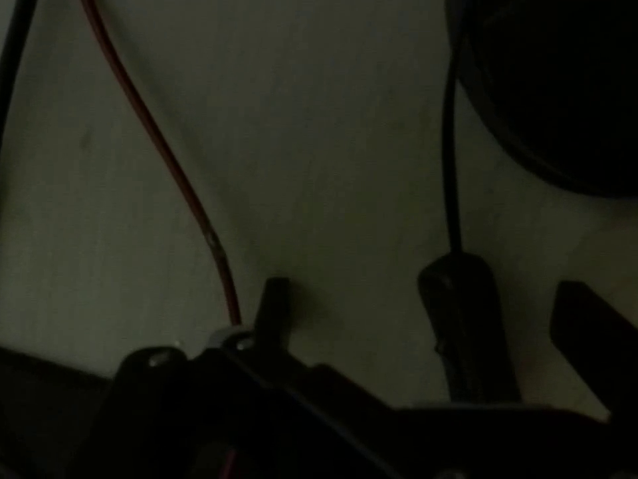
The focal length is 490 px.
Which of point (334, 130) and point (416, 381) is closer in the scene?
point (334, 130)

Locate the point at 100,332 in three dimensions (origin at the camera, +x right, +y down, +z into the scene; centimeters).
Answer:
(-7.0, 3.0, 16.0)

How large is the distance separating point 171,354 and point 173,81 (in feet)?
0.249

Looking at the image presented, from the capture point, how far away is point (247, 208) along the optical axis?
0.483 ft

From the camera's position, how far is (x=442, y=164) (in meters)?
0.143

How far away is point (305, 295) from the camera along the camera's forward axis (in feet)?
0.506

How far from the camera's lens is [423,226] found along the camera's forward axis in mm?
148

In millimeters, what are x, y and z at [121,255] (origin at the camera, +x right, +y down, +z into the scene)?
(-61, 5, 152)

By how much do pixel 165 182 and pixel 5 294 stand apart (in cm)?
6.4

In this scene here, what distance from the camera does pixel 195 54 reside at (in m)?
0.136

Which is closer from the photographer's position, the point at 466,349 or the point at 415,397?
the point at 466,349

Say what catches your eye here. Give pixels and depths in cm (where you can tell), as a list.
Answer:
- thin black cord (450,146)
- small black oblong block (471,326): 13.6 cm

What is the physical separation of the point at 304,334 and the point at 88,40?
0.105 metres

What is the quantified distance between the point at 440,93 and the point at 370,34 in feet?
0.084

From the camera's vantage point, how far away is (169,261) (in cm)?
15.3

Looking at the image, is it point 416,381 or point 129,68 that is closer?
point 129,68

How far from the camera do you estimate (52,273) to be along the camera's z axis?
6.09 inches

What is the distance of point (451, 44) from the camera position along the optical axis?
13.3 centimetres
